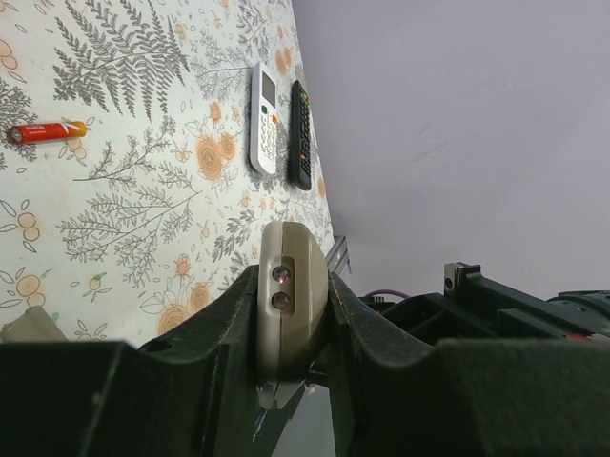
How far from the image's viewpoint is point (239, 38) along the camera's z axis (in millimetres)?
462

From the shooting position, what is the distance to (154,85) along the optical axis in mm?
315

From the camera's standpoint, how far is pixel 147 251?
0.960 feet

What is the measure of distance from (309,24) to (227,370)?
2.530 feet

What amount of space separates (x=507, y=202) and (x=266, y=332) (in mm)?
732

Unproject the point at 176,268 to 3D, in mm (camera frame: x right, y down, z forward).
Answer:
(-104, 31, 322)

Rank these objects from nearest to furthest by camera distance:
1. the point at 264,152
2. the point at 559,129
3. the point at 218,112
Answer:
the point at 218,112
the point at 264,152
the point at 559,129

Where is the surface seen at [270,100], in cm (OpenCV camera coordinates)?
(-3.5, -16.9, 48.0)

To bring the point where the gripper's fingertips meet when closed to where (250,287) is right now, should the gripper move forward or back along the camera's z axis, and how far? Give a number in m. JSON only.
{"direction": "back", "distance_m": 0.032}

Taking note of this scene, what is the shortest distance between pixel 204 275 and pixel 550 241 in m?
0.655

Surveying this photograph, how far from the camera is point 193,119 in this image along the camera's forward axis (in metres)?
0.361

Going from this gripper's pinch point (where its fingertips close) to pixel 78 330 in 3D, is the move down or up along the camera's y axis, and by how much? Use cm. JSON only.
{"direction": "down", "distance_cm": 4.4}

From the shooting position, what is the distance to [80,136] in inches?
9.33

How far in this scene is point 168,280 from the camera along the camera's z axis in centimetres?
31.2

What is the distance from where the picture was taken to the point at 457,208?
0.727m

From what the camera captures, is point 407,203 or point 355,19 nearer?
point 355,19

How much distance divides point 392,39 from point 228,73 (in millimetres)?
379

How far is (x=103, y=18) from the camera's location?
269 millimetres

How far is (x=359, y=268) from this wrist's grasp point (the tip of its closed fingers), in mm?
707

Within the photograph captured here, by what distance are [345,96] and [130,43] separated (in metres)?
0.498

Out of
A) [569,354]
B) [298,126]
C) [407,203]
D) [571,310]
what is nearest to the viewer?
[569,354]

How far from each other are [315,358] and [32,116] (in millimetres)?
230

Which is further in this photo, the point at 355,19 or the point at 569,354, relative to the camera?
the point at 355,19

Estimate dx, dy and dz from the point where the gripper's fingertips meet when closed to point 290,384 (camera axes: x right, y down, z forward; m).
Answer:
(-0.001, 0.023, -0.048)

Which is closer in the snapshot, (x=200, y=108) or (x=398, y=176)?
(x=200, y=108)

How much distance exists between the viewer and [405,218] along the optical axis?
76.7 cm

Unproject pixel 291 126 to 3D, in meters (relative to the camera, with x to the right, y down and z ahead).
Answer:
(-0.010, -0.168, 0.592)
